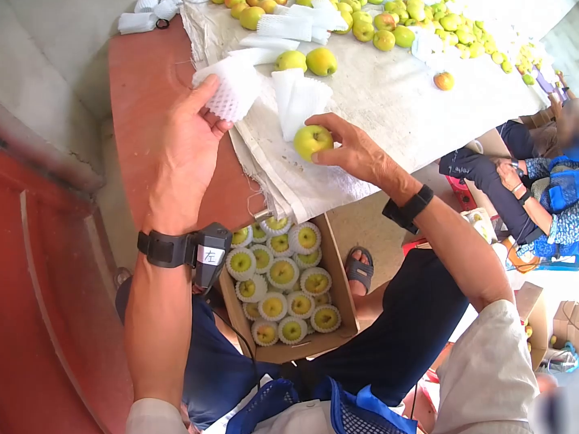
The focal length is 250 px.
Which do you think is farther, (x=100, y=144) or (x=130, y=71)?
(x=100, y=144)

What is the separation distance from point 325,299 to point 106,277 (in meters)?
0.70

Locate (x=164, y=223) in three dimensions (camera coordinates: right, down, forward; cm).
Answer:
(-12.4, 0.5, 22.5)

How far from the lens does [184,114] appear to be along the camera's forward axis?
0.21m

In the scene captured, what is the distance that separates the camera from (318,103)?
1.205 ft

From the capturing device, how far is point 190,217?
24.7cm

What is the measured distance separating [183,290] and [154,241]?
7.0 cm

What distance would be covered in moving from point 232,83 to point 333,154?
16.6 cm

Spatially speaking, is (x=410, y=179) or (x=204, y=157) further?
(x=410, y=179)

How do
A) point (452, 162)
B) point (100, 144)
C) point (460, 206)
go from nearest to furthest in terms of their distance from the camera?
point (452, 162) < point (100, 144) < point (460, 206)

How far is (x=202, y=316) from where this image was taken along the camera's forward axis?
0.38 meters

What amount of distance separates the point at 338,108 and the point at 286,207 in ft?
0.82

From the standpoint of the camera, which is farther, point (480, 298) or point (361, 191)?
point (361, 191)

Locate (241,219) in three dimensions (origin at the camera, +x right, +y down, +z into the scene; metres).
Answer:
(-0.079, 0.003, 0.399)

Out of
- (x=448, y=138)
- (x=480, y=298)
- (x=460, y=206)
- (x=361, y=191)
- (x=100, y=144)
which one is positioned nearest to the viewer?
(x=480, y=298)

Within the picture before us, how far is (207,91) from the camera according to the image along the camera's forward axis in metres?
0.23

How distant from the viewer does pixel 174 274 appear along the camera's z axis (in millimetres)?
242

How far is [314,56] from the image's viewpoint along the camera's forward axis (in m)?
0.44

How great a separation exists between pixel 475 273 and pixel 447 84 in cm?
52.4

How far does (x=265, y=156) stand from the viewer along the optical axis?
40.9 cm

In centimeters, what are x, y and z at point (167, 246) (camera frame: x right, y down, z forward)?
(-12.2, 2.8, 22.5)

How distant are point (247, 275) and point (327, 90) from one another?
45.2 centimetres

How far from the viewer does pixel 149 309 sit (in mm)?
227
